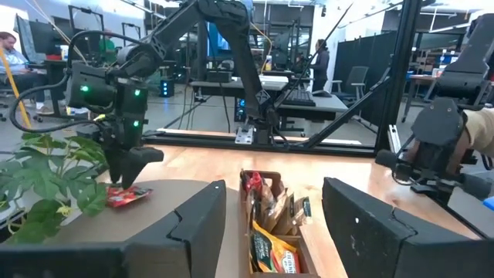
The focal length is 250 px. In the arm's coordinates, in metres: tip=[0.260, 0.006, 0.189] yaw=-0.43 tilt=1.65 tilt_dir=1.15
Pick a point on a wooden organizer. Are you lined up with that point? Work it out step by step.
Wooden organizer: pixel (296, 240)
Going straight down, the gripper lands: below the image
Gap right in the image ≈ 0.055 m
Gap up in the image ≈ 0.165 m
Image right, in the arm's axes = (cos(yaw), sin(yaw)) = (cos(-0.43), sin(-0.43)) = (0.909, -0.417)
Image up, in the arm's axes = (-sin(yaw), cos(yaw)) = (0.417, 0.909)
Move = gap right * image right + gap up * image up = 0.055 * (0.909, -0.417) + 0.165 * (0.417, 0.909) = (0.119, 0.127) m
Goal = tip + move = (0.260, 0.006) + (0.119, 0.127) = (0.379, 0.133) m
Length of the move = sqrt(0.119^2 + 0.127^2) = 0.174 m
Lined up (within 0.02 m)? 0.174 >= 0.02, so no
